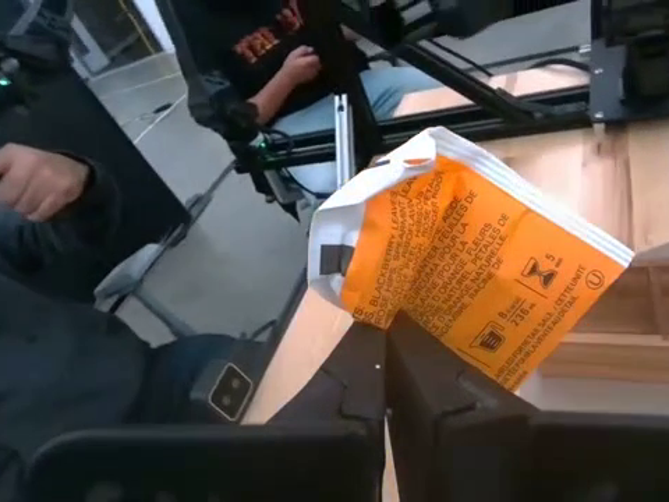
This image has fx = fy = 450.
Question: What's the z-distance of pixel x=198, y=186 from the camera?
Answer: Depth: 2.932 m.

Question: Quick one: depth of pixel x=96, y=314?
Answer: Close to 0.785 m.

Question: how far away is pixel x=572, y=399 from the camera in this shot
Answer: It's 0.336 m away.

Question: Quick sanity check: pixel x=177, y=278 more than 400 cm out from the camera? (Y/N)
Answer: N

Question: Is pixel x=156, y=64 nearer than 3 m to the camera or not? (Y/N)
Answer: N

